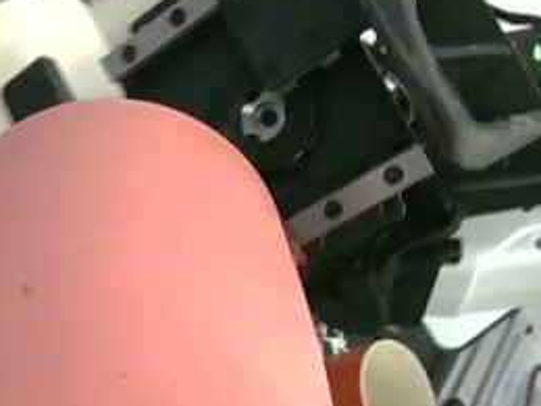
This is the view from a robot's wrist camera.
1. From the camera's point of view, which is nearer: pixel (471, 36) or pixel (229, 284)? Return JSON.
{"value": "pixel (229, 284)"}
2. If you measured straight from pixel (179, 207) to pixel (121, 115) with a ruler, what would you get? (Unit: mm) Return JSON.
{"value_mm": 32}
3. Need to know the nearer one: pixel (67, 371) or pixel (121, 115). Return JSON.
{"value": "pixel (67, 371)"}
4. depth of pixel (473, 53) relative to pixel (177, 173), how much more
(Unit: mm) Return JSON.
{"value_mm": 93}
